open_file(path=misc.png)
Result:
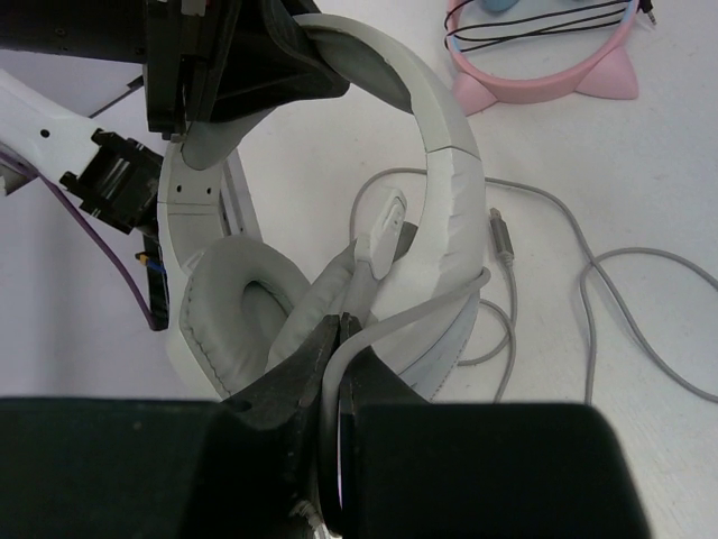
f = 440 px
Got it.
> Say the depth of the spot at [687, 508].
It's 0.280 m away.
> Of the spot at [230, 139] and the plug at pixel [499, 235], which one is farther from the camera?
The plug at pixel [499, 235] sits farther back.
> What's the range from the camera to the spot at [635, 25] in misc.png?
Roughly 0.416 m from the viewpoint.
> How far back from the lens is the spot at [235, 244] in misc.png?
Close to 0.244 m.
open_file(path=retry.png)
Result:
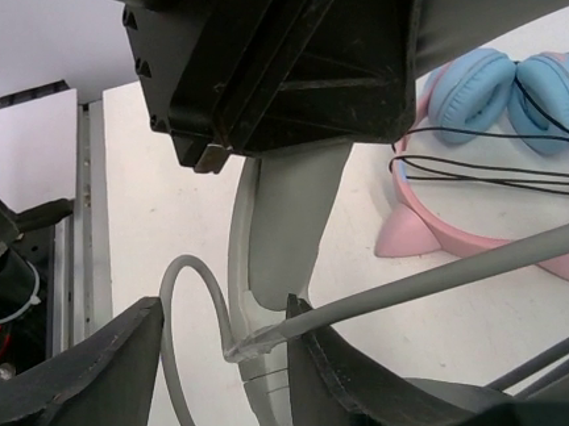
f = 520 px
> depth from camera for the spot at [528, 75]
Around 0.457 m.
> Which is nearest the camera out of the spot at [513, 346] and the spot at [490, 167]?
The spot at [513, 346] is nearer the lens.
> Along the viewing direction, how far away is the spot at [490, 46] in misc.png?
I'd say 0.465 m.
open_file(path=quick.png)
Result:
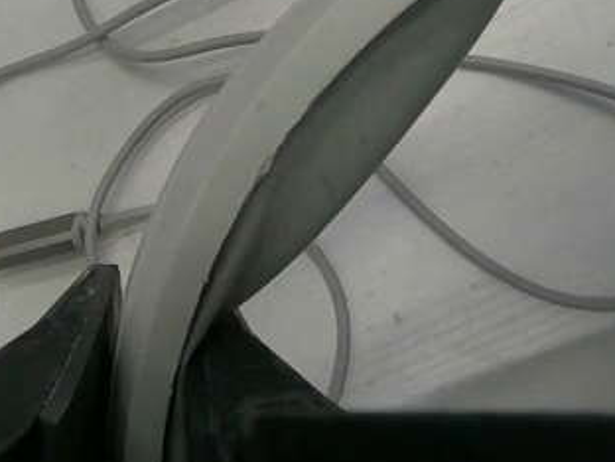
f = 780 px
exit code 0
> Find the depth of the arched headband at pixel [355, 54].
It's about 0.093 m away.
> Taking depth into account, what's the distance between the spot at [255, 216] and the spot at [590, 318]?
About 0.196 m, straight-line.
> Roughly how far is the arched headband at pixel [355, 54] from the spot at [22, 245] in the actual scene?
Roughly 0.200 m.
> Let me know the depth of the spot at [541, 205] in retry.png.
Maybe 0.451 m.
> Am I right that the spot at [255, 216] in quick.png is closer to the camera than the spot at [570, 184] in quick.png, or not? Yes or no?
Yes
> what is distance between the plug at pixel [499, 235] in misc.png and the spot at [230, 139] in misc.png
Straight line: 0.238 m.
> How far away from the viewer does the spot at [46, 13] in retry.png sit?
0.579 m, roughly.
